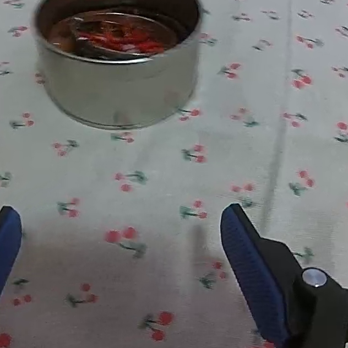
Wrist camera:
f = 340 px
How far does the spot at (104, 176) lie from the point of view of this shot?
Estimated at 16.7 cm.
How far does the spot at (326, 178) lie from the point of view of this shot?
Estimated at 16.3 cm.
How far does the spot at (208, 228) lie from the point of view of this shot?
Estimated at 15.5 cm.
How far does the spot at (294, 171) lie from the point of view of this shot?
Estimated at 16.5 cm.
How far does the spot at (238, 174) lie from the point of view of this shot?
Estimated at 16.6 cm.
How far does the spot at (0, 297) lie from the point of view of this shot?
Estimated at 13.4 cm.
